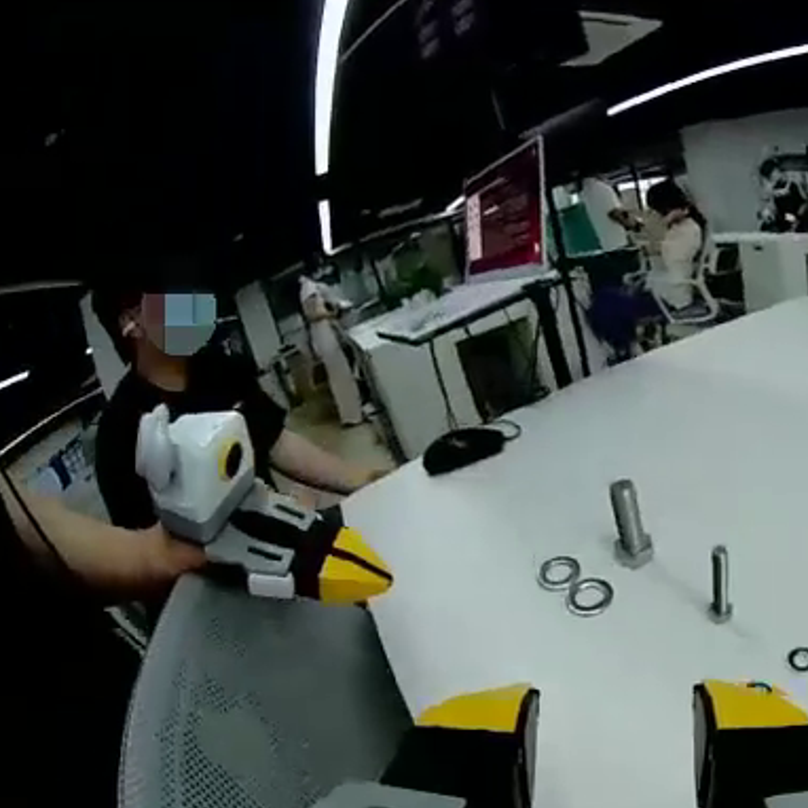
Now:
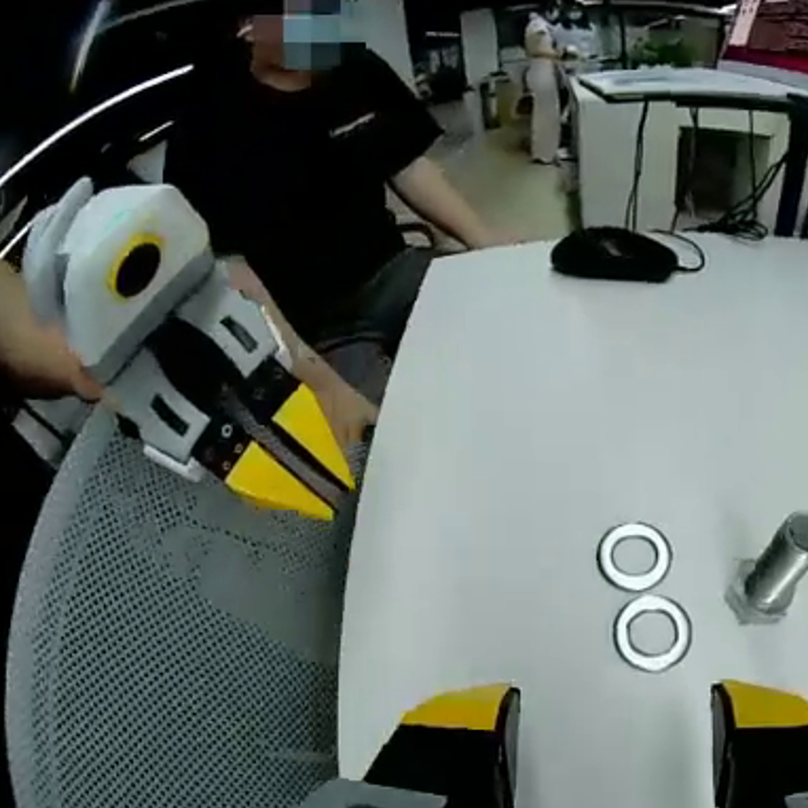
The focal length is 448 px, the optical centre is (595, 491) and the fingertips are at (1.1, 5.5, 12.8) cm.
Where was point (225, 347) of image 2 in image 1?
[283, 519]
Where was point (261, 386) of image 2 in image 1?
[317, 533]
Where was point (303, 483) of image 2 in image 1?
[368, 573]
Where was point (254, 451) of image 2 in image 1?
[332, 559]
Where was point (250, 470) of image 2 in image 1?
[335, 568]
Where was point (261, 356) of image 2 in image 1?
[310, 519]
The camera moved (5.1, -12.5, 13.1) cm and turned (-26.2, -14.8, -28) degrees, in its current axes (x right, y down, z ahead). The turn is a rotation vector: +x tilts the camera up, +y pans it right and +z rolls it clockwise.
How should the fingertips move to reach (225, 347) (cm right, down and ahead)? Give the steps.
In image 1: (283, 519)
Lens distortion: too large to triangulate
Depth by eye ≈ 13.3 cm
Right of the camera ≈ -15.7 cm
Down from the camera ≈ -6.1 cm
From the fingertips = (right, down, depth) - fingertips = (-15.7, -6.1, 13.3) - (1.1, 5.5, 12.8) = (-16.8, -11.6, 0.5) cm
Between the fingers? no
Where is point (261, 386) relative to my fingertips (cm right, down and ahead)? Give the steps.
In image 1: (317, 533)
Lens distortion: too large to triangulate
Depth by eye ≈ 14.2 cm
Right of the camera ≈ -13.7 cm
Down from the camera ≈ -4.3 cm
From the fingertips = (right, down, depth) - fingertips = (-13.7, -4.3, 14.2) - (1.1, 5.5, 12.8) = (-14.8, -9.8, 1.4) cm
Between the fingers? no
